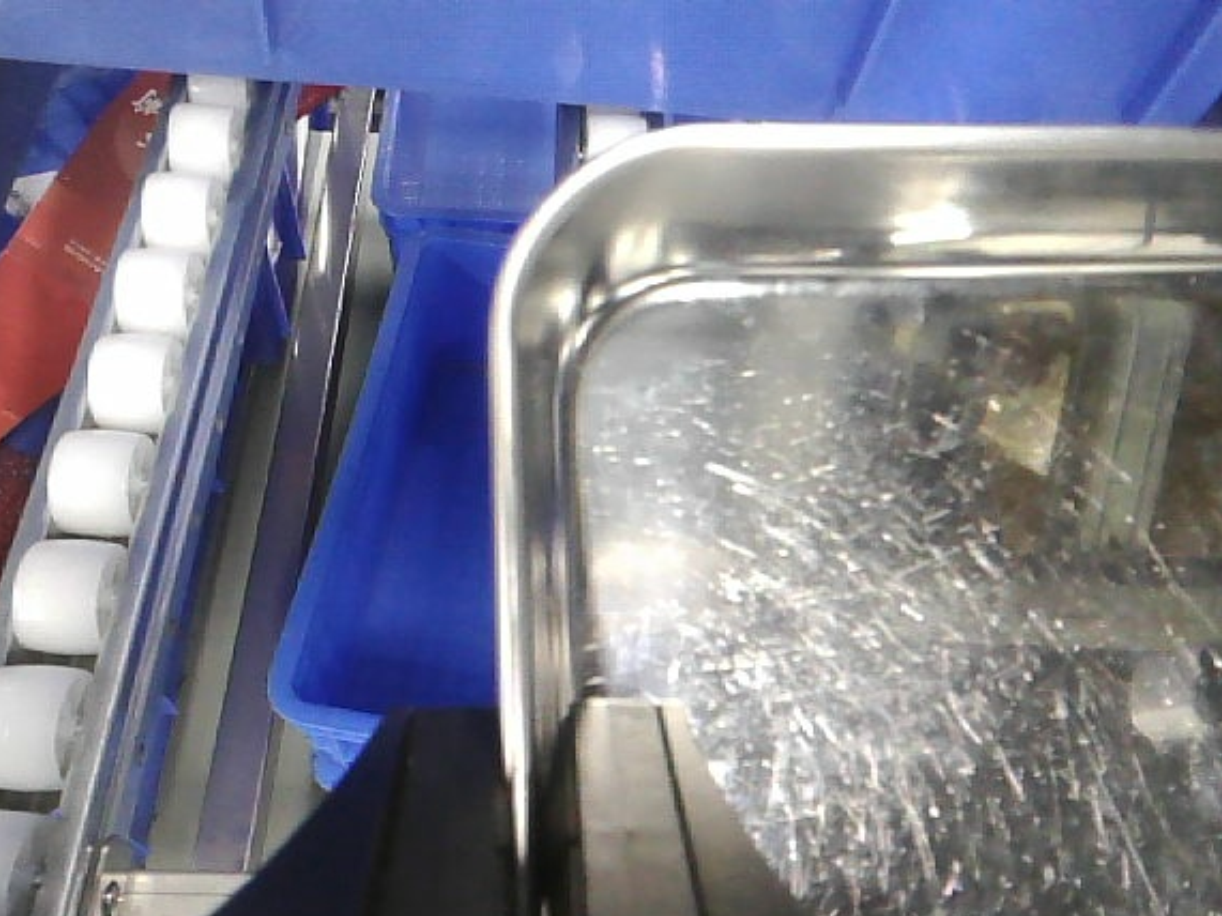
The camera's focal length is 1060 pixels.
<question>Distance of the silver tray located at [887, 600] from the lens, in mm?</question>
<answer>The depth is 150 mm.</answer>
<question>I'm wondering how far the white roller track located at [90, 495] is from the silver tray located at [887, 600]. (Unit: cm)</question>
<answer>The distance is about 22.0 cm.</answer>
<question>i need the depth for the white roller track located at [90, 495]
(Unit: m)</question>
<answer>Roughly 0.291 m from the viewpoint.</answer>
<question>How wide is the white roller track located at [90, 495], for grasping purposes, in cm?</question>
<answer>About 2.7 cm across.</answer>
